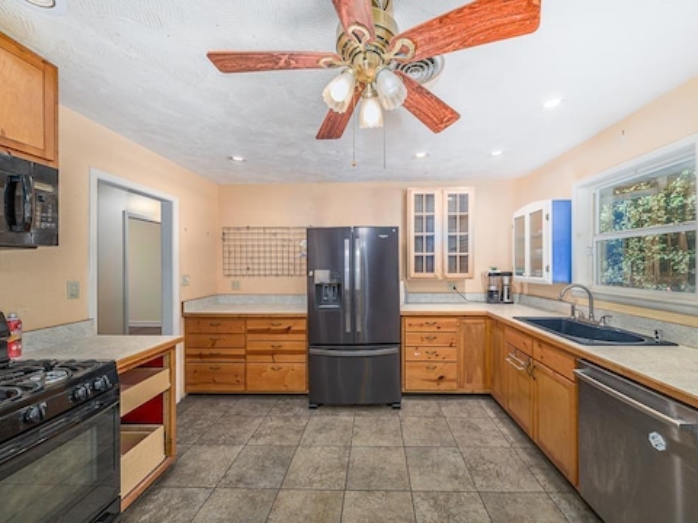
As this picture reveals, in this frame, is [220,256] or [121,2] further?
[220,256]

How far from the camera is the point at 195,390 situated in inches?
128

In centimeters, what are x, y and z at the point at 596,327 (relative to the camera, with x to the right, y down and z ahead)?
(177, 47, 210)

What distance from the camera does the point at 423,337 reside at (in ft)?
9.97

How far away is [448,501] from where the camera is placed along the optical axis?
1.77m

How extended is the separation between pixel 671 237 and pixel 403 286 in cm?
223

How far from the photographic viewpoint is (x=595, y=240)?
2.37m

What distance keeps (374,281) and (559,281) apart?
160 cm

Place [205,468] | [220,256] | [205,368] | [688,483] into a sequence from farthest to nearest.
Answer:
[220,256], [205,368], [205,468], [688,483]

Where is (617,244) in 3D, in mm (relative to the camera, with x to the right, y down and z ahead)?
(2022, -127, 2214)

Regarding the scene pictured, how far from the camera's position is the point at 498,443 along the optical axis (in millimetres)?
2280

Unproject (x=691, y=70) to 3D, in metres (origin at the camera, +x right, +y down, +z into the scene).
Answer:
(1.75, -0.98, 1.48)

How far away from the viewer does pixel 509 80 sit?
1.61m

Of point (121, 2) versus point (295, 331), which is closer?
point (121, 2)

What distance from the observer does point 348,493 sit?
6.13 feet

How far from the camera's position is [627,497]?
1.33 meters

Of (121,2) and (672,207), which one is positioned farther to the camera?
(672,207)

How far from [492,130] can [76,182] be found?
287 centimetres

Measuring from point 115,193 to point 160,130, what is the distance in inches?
95.6

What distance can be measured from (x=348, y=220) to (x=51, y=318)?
8.75 feet

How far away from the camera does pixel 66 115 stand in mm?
2046

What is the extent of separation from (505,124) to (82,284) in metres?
3.08

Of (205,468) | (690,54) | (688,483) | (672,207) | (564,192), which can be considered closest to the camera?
(688,483)
